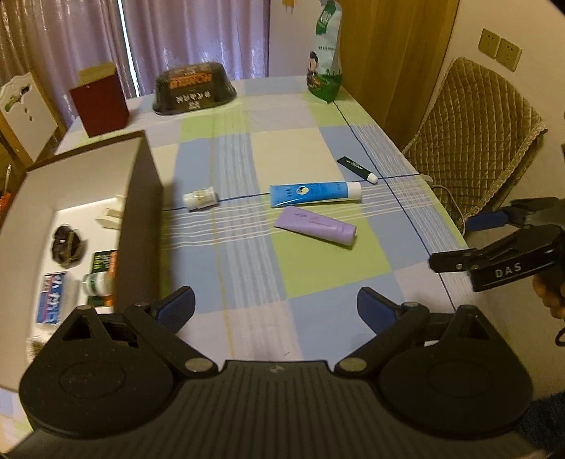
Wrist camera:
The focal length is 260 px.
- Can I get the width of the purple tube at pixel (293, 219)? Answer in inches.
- 1.2 inches
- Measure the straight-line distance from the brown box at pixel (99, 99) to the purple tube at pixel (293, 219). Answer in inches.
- 20.0 inches
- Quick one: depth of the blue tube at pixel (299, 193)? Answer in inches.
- 15.7 inches
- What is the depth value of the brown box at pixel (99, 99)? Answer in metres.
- 0.441 metres
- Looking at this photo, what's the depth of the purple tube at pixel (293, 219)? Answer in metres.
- 0.367 metres
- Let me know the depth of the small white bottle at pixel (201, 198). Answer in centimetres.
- 37.3 centimetres
